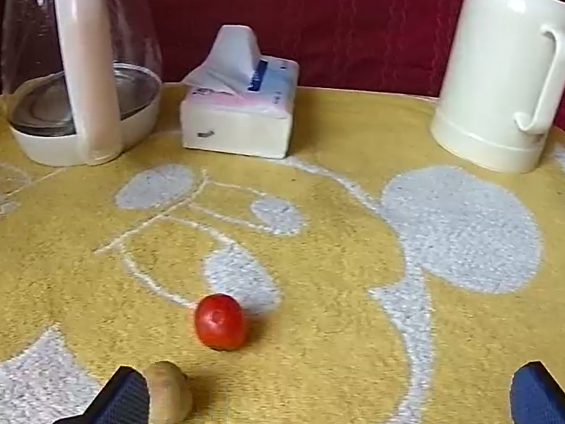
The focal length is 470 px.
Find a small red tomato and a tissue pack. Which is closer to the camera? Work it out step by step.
Small red tomato: at (218, 313), depth ~ 22.5 cm
Tissue pack: at (248, 120), depth ~ 37.1 cm
Comparison: 22.5 < 37.1
Answer: small red tomato
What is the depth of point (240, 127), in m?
0.374
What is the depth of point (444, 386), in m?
0.235
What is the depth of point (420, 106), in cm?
51.8
